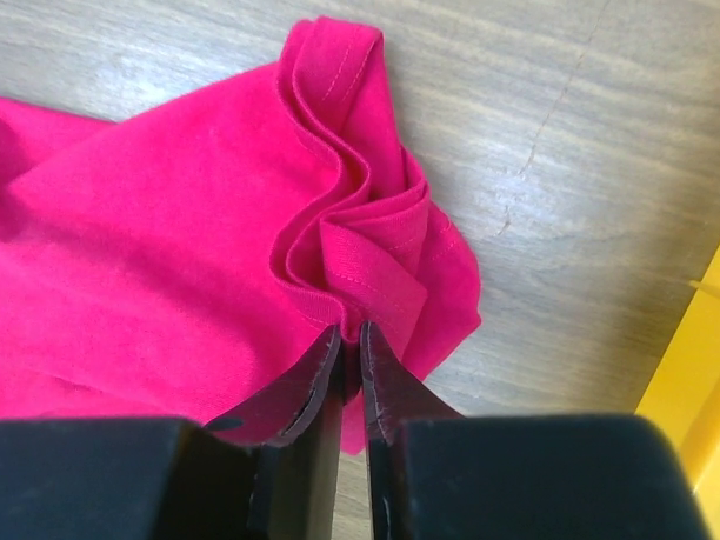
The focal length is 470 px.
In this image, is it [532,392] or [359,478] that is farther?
[359,478]

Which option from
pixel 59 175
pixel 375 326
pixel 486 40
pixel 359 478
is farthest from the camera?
pixel 359 478

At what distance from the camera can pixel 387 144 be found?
0.177m

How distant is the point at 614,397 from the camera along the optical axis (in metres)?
0.198

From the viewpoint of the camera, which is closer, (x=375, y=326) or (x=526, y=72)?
(x=375, y=326)

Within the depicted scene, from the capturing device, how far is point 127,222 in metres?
0.199

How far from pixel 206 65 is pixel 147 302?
10.1 centimetres

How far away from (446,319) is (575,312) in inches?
2.16

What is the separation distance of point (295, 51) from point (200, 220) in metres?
0.078

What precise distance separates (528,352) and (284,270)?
0.109 meters

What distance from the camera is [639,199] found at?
17.9 centimetres

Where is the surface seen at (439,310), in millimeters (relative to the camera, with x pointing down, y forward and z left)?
(16, 190, -32)

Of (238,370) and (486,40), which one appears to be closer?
(486,40)

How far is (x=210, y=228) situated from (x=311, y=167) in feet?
0.166

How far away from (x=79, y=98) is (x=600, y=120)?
8.36 inches

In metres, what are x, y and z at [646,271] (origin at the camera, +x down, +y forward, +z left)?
(0.000, 0.185, -0.116)

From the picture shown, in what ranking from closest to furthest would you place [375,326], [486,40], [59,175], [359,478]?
[375,326], [486,40], [59,175], [359,478]

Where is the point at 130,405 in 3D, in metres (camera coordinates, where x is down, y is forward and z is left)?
(0.063, 0.216, 0.107)

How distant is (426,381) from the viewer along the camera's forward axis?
0.094 metres

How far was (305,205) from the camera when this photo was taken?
19.0 centimetres

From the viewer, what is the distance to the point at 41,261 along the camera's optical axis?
19.6cm

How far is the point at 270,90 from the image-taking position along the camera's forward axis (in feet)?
0.590

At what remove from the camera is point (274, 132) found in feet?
0.606
